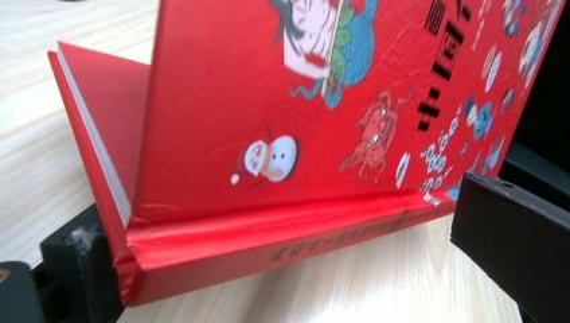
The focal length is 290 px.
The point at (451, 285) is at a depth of 21.2 centimeters.
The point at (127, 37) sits 30.2 centimeters from the camera.
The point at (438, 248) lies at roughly 23.2 centimeters from the camera.
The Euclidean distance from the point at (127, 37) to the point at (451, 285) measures 37.3 centimeters.
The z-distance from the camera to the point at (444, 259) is 22.6 centimeters.
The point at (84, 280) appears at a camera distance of 5.2 centimeters.
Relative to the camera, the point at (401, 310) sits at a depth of 18.5 centimeters.
